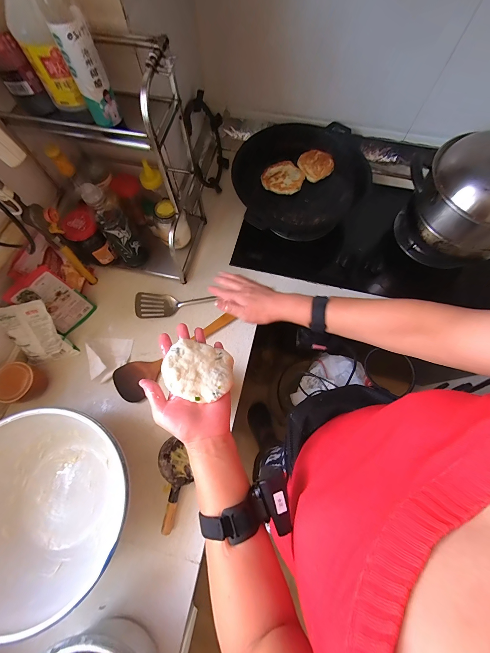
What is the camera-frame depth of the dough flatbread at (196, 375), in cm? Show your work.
Opposite edges: (160, 370), (233, 370)
Physical size parallel to the image plane ≈ 10.2 cm
Size in pixels = 233 - 160 = 73 px
Focal length ≈ 260 px
Depth = focal length · physical size / size in pixels = 260 · 10.2 / 73 = 36.3 cm
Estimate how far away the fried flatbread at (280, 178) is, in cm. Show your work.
Opposite edges: (260, 177), (305, 177)
Physical size parallel to the image plane ≈ 12.8 cm
Size in pixels = 305 - 260 = 45 px
Depth = focal length · physical size / size in pixels = 260 · 12.8 / 45 = 74.0 cm
